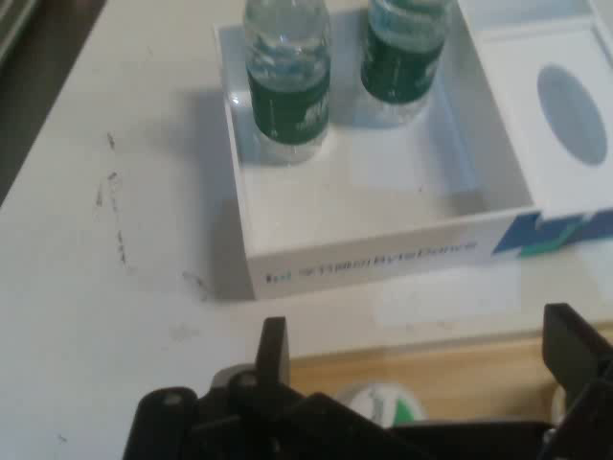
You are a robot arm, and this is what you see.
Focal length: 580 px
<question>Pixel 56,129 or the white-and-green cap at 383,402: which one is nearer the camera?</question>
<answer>white-and-green cap at 383,402</answer>
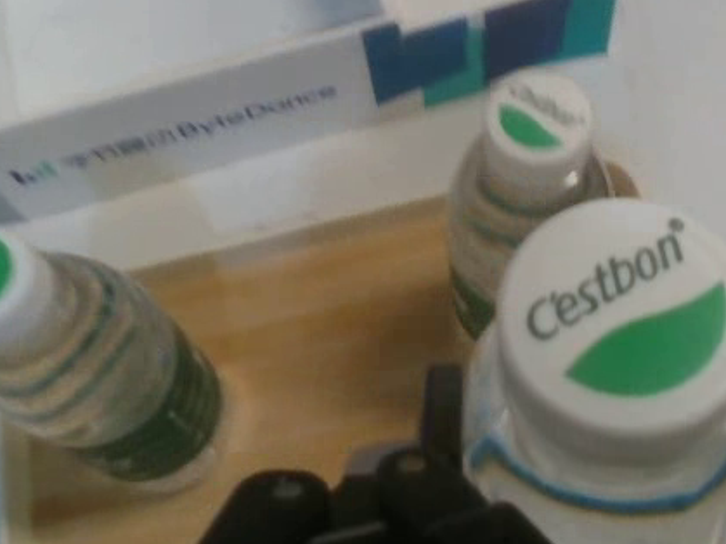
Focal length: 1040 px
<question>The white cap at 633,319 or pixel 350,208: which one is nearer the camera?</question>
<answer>white cap at 633,319</answer>
